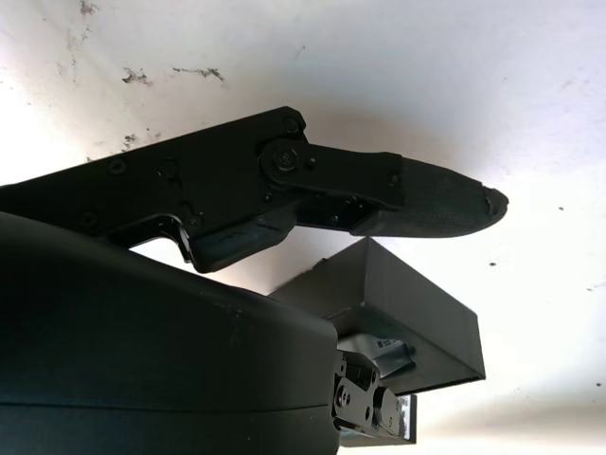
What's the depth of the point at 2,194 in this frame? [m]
0.064 metres, roughly.

